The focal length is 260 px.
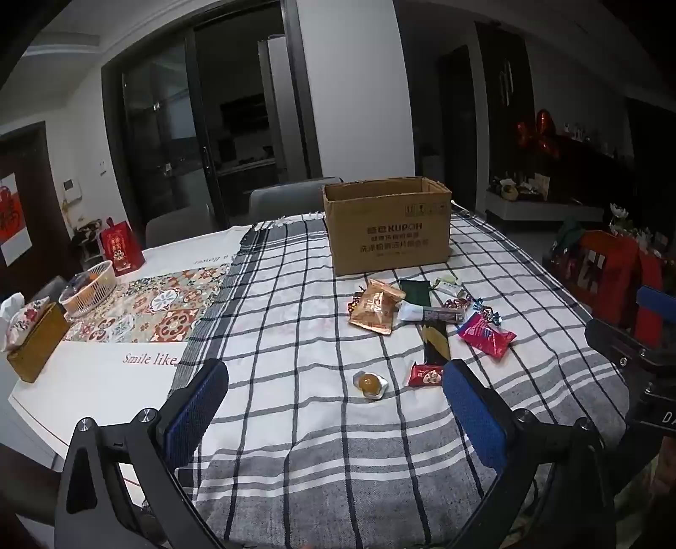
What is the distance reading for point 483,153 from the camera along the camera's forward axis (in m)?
2.154

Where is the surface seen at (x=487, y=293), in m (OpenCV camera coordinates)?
(0.265, 0.011, 0.397)

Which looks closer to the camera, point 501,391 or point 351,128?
point 501,391

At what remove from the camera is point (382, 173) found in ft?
4.913

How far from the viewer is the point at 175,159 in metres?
1.432

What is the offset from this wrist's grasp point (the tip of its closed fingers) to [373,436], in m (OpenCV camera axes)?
(0.040, 0.118, 0.104)

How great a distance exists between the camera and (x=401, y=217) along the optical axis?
17.07 inches

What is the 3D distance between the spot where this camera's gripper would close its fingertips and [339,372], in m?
0.195

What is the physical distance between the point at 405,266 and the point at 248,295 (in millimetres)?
313

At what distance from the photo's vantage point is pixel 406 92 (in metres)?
1.197

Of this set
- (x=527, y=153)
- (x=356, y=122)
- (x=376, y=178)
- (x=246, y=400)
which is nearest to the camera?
(x=246, y=400)

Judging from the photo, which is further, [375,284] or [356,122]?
[356,122]

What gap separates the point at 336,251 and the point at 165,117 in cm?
181.6

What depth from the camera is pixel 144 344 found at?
39.4cm

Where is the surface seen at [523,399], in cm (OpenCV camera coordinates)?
(22.3, 13.2, 22.6)

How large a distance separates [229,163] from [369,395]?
13.209ft

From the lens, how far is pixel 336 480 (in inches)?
7.74

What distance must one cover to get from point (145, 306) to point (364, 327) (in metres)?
0.521

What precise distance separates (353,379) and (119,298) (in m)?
0.711

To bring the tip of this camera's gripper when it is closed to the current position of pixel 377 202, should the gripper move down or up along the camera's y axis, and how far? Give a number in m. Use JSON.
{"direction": "up", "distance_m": 0.176}

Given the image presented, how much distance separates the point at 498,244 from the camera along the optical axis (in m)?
0.535

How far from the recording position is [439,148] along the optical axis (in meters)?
3.122

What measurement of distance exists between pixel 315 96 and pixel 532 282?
57.40 inches

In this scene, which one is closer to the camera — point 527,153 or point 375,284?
point 375,284

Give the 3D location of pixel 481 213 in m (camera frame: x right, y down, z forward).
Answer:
(1.649, -0.823, 2.505)

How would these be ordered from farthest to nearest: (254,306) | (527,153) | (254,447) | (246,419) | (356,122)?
(527,153)
(356,122)
(254,306)
(246,419)
(254,447)

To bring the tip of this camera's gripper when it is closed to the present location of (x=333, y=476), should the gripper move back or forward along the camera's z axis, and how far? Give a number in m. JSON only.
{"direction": "forward", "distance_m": 0.070}
